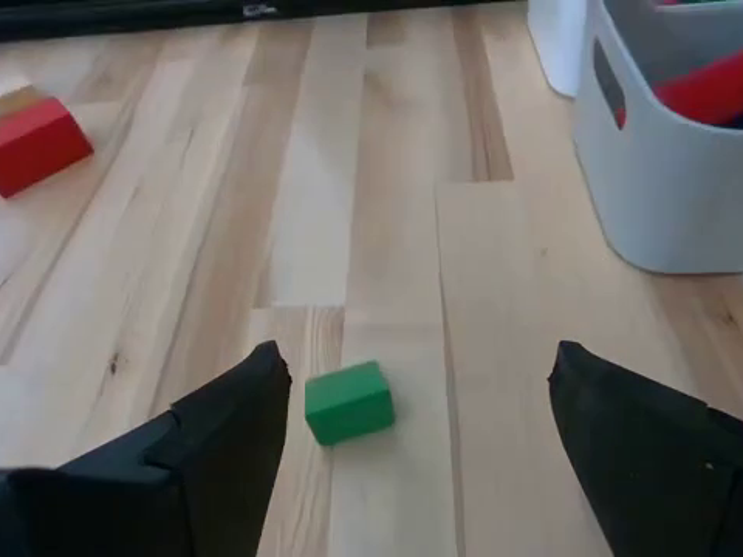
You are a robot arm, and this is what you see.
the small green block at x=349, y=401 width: 1.2 inches
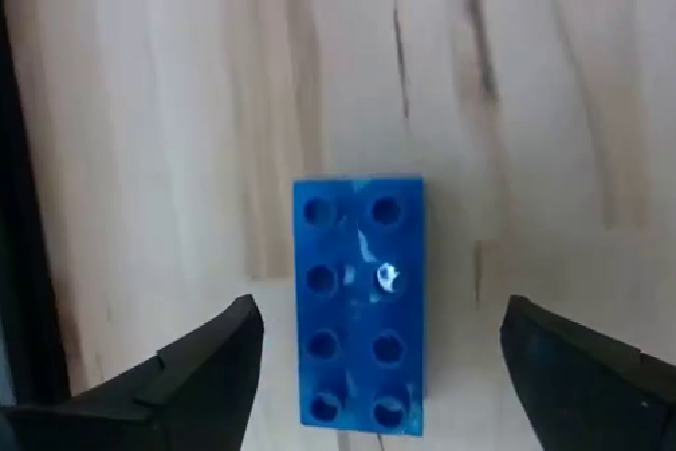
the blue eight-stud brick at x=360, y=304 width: 1.3 inches
